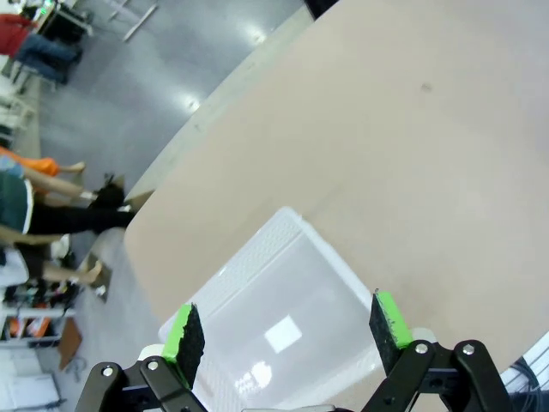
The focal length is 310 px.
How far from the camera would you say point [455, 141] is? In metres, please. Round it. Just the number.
0.36

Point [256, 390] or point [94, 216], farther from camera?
point [94, 216]

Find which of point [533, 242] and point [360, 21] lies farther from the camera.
point [360, 21]

